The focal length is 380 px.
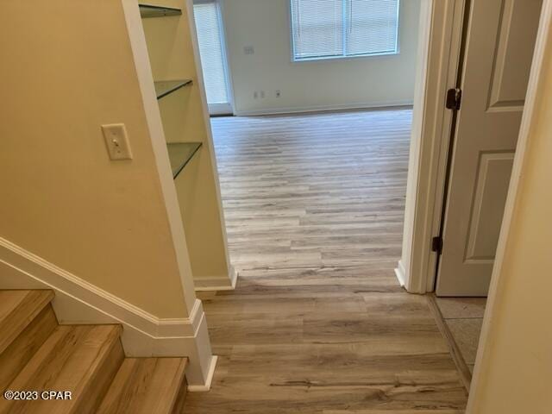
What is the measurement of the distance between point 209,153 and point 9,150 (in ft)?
2.95

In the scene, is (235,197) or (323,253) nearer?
(323,253)

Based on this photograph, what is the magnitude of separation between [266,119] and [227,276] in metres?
4.95

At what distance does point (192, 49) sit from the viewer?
1773 millimetres

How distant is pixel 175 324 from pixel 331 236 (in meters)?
1.54

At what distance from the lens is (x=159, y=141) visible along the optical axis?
1.31 meters

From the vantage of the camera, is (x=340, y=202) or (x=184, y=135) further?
(x=340, y=202)

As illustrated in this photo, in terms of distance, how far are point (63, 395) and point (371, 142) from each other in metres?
4.48

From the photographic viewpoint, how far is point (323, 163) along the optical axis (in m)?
4.44

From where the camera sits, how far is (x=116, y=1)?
108cm

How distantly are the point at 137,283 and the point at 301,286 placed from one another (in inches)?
42.7

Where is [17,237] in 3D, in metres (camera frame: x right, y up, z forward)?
(-0.98, -0.12, 1.46)

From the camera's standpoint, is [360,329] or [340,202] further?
[340,202]

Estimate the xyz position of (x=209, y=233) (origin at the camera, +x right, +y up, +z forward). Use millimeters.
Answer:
(-388, -153, 2221)

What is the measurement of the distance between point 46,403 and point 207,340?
671mm

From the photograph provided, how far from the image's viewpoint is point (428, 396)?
62.3 inches

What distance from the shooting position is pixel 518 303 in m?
1.06

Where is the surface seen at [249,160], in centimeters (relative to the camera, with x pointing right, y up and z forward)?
(-33, 57, 476)

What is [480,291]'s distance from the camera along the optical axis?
2102mm

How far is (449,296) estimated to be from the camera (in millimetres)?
2131

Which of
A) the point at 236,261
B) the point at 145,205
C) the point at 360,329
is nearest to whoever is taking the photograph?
the point at 145,205

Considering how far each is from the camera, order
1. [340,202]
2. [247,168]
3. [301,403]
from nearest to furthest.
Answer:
[301,403]
[340,202]
[247,168]

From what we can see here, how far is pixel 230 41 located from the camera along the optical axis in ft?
22.2
